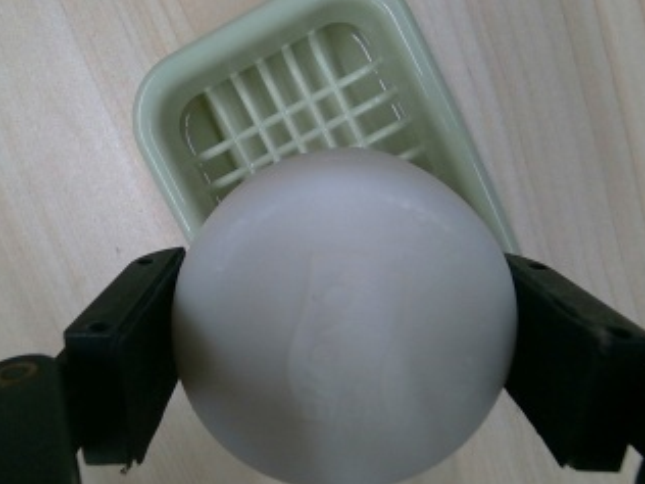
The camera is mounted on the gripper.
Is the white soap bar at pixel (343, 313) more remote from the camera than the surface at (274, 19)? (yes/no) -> No
